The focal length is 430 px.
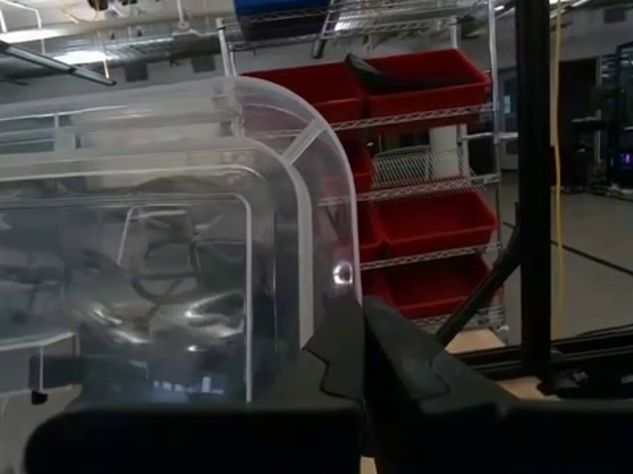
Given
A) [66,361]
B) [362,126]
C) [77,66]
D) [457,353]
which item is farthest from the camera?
[77,66]

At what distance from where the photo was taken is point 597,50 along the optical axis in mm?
4791

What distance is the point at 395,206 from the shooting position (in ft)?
7.284

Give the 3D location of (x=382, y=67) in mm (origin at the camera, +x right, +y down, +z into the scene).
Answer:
(317, -809, 2048)

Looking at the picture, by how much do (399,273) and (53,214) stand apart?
208.5 cm

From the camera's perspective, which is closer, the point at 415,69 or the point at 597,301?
the point at 415,69

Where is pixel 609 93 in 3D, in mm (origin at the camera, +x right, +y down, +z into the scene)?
(3404, -1670, 4898)

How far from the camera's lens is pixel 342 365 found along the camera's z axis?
68 millimetres

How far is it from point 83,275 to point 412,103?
6.312 feet

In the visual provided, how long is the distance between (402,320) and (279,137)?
88mm

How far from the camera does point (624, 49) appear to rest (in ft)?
15.701

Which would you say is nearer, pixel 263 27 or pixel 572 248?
pixel 263 27

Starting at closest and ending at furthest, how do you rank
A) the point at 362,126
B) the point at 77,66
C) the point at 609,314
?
the point at 362,126 → the point at 609,314 → the point at 77,66

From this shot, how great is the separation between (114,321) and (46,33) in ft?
17.924

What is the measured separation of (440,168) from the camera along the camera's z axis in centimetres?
230.5

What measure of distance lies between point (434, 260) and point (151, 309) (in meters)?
2.147

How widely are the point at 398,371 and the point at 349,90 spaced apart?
2118 millimetres

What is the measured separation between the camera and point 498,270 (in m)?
0.683

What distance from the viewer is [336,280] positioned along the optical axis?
136mm

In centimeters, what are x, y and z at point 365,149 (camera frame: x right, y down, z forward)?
(23.0, -40.8, 201.0)

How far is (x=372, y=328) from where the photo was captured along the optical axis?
0.279 ft

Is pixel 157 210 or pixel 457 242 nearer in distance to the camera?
pixel 157 210

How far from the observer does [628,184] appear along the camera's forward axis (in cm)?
510.3
